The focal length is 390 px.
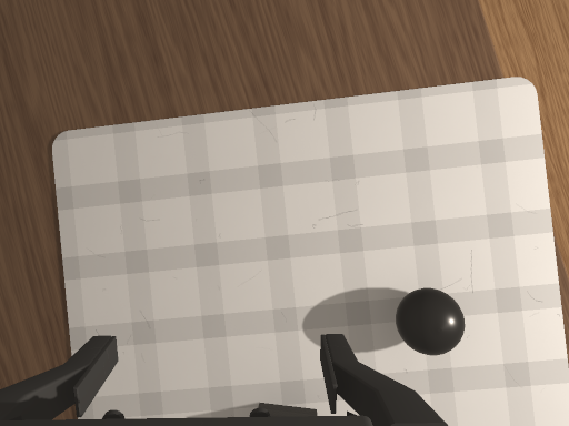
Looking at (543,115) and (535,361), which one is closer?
(535,361)

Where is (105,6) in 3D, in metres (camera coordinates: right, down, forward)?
(-0.114, -0.132, 0.250)

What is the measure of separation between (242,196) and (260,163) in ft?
0.076

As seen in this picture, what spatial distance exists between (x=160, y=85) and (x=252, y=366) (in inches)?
7.26

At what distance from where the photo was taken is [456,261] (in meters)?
0.234

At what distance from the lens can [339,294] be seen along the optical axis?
238 mm

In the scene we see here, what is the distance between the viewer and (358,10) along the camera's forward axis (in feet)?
0.790

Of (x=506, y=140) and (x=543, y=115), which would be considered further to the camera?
(x=543, y=115)

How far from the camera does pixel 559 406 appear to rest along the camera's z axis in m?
0.230

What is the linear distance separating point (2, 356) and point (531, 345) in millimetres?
327

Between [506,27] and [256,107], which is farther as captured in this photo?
[506,27]

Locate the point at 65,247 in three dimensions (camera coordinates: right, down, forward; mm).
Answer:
(-139, 22, 248)

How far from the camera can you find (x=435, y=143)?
0.773 ft

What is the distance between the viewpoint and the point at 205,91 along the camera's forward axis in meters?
0.246

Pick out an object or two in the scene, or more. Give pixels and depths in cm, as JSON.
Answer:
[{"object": "ball", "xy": [430, 321], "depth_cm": 20.1}]

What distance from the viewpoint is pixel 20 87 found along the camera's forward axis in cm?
25.3

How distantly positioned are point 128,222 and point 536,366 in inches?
10.26

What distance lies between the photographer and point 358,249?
23.8 cm
